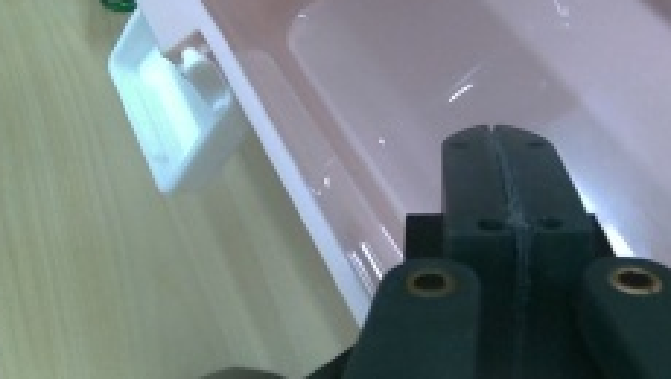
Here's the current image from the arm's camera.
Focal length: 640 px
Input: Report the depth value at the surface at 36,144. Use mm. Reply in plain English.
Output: That's 312 millimeters.
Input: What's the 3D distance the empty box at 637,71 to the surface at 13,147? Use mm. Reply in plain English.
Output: About 276 millimeters apart.
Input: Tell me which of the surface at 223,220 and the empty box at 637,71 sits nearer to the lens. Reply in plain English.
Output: The empty box at 637,71, it seems.
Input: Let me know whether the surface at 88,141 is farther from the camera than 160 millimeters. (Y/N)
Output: Y
